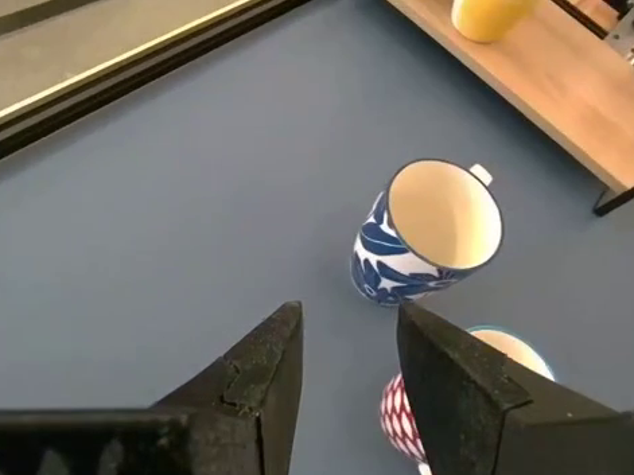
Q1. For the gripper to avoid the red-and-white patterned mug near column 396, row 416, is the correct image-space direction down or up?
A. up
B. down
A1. A.

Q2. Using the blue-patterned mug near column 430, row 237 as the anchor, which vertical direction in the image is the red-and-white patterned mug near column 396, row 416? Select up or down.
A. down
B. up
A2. A.

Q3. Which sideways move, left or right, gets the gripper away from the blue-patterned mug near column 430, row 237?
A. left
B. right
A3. A.

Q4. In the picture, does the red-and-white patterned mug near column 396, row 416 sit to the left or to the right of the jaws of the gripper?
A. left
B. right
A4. B.

